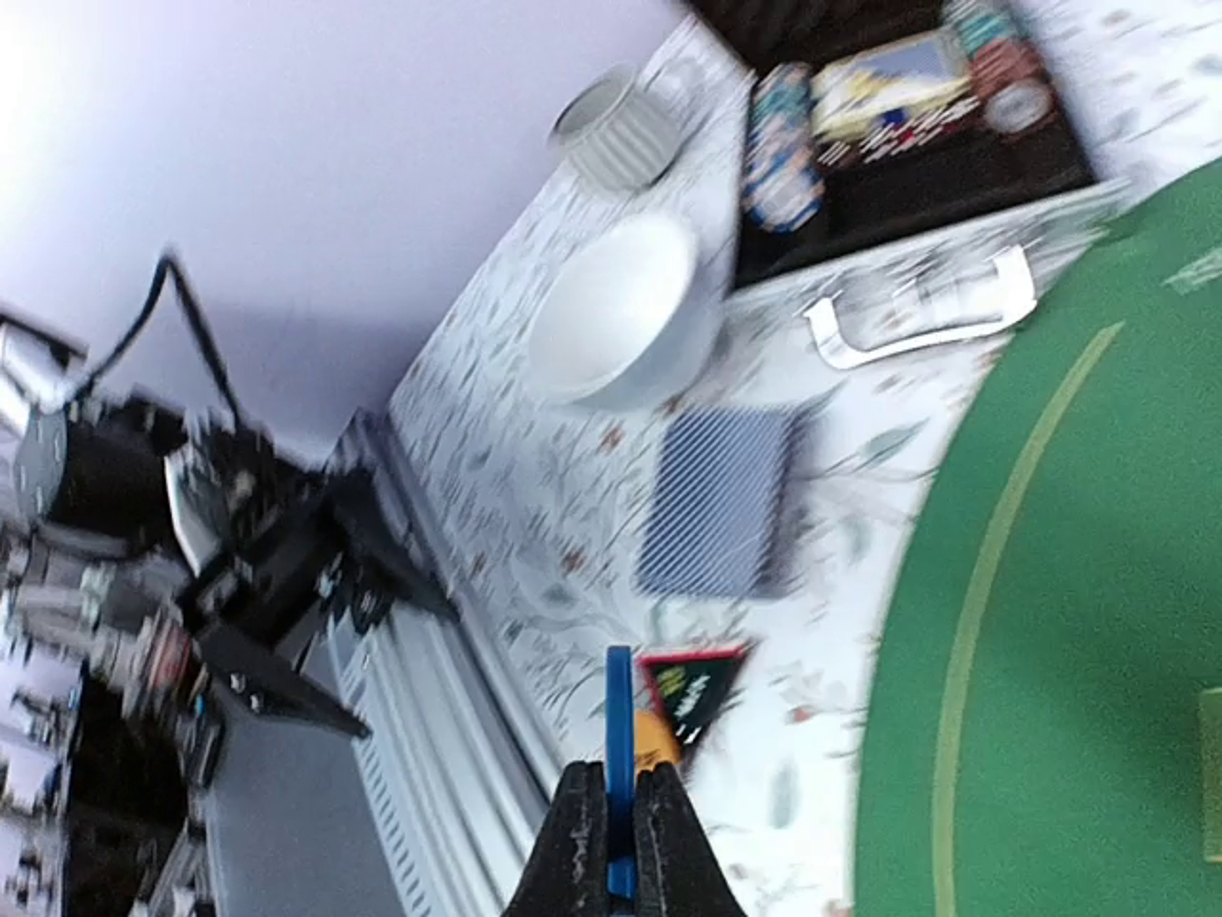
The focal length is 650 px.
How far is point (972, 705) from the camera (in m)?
0.189
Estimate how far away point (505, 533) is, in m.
0.412
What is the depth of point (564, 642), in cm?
33.6
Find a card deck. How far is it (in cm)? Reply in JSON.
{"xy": [724, 497], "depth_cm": 27.5}
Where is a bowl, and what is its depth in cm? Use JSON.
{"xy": [615, 316], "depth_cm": 38.4}
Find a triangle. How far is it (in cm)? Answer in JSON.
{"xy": [692, 690], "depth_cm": 26.4}
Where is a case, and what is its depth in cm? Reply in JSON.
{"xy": [898, 144], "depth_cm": 30.3}
